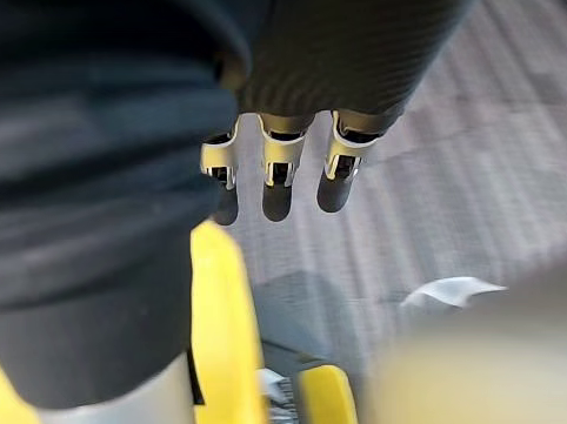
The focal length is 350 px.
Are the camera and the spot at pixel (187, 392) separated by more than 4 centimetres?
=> yep
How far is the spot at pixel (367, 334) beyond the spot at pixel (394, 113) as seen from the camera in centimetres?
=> 46.6
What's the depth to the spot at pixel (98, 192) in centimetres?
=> 4.5
